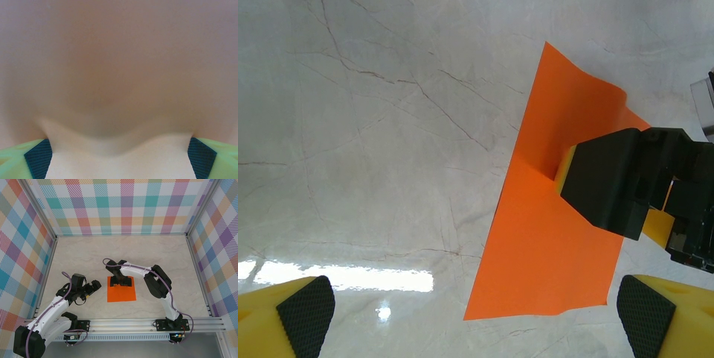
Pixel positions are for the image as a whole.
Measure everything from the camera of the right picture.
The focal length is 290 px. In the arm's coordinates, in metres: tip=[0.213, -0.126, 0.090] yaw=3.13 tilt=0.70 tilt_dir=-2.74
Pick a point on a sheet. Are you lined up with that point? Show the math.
Sheet: pixel (550, 238)
Going straight down, the gripper lands at: (384, 226)
Offset right in the image ≈ 0.134 m
Offset up in the image ≈ -0.040 m
Image right, in the arm's axes = (cos(yaw), sin(yaw)) = (cos(3.13), sin(3.13)) = (-1.000, 0.012)
Image up, in the arm's axes = (-sin(yaw), cos(yaw)) = (-0.012, -1.000)
Move = offset right × image right + offset up × image up = 0.134 × (-1.000, 0.012) + (-0.040) × (-0.012, -1.000) = (-0.134, 0.042) m
New position = tip + move = (0.213, -0.126) + (-0.134, 0.042) = (0.079, -0.084) m
Distance to move = √((-0.134)² + 0.042²) = 0.140 m
Lined up (within 0.02 m)? 0.140 ≥ 0.02, so no
